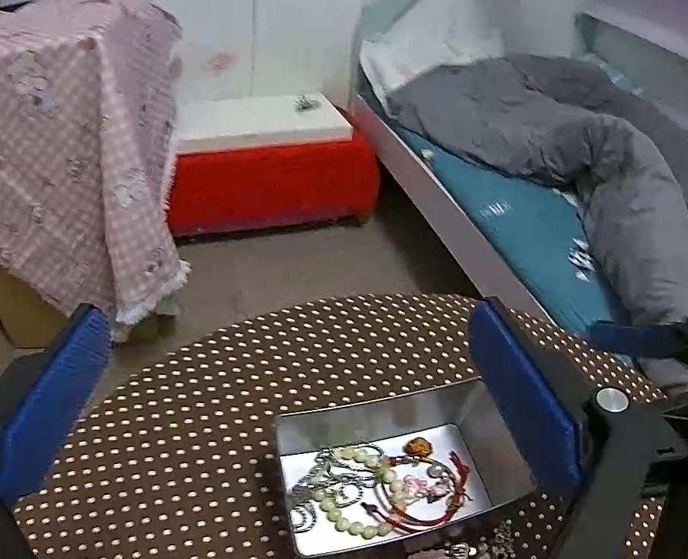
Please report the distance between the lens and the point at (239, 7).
1325 millimeters

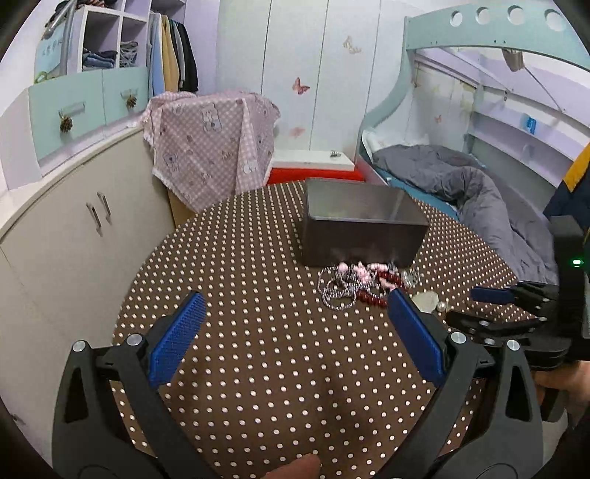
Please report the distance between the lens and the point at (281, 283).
233 millimeters

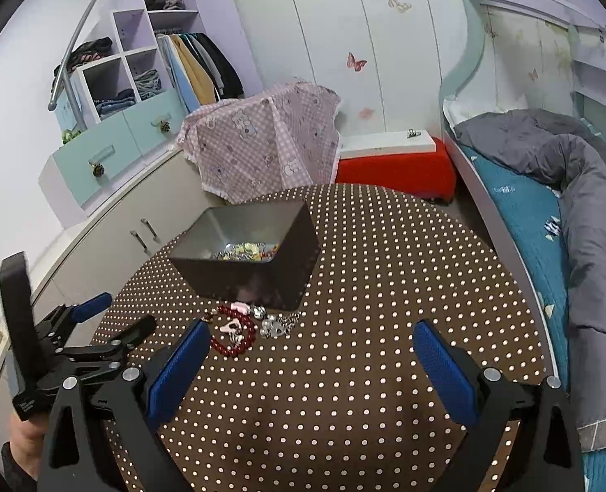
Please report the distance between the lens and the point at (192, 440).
153 millimeters

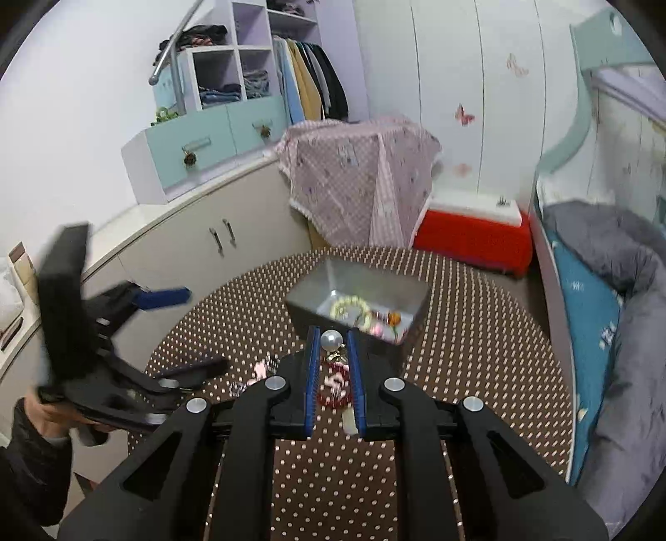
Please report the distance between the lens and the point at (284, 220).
1185 millimeters

